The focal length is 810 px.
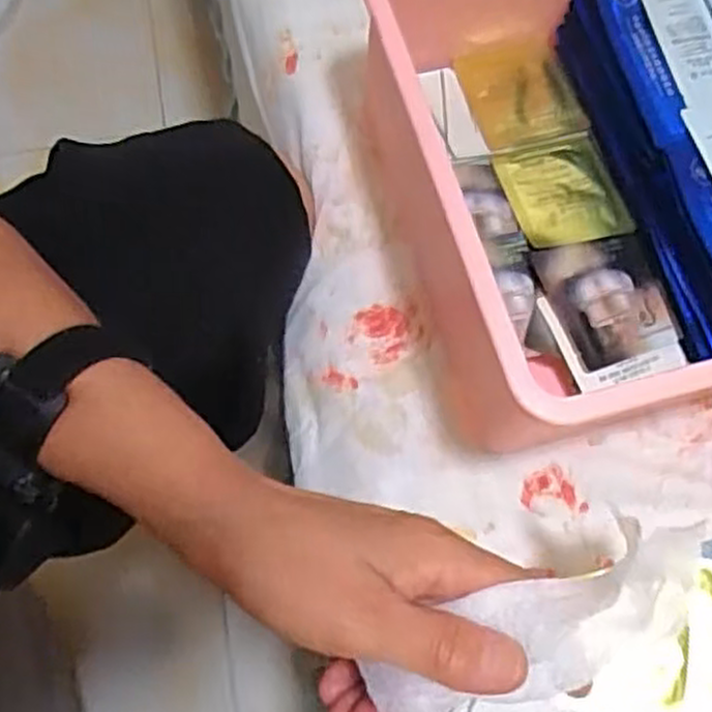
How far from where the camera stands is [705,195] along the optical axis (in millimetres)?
376

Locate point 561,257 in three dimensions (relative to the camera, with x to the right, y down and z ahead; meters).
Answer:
(0.104, -0.051, 0.404)

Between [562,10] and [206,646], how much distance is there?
2.125 ft

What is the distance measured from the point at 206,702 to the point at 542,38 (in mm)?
659

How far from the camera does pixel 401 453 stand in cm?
39.9

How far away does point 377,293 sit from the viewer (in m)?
0.417

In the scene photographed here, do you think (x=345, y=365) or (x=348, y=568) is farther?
(x=345, y=365)

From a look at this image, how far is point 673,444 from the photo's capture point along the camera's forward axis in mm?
396

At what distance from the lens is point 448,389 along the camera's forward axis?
15.69 inches

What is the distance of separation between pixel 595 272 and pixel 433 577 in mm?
184

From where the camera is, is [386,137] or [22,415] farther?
[386,137]

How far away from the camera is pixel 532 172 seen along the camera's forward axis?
42.6 centimetres

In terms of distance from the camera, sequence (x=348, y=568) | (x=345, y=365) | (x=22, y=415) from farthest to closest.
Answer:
(x=345, y=365) > (x=22, y=415) > (x=348, y=568)

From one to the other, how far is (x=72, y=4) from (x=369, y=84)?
0.736m

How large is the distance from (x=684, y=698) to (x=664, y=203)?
22.5cm

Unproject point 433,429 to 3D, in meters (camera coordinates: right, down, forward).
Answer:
(0.038, 0.034, 0.398)

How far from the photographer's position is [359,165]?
43.2 centimetres

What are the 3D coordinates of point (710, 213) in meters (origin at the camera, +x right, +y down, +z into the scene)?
(0.168, -0.068, 0.374)

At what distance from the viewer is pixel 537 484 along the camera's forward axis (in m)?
0.387

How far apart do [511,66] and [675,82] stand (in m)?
0.092

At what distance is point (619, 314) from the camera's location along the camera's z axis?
0.399 metres

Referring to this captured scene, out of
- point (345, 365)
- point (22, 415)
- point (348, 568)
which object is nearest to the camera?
point (348, 568)
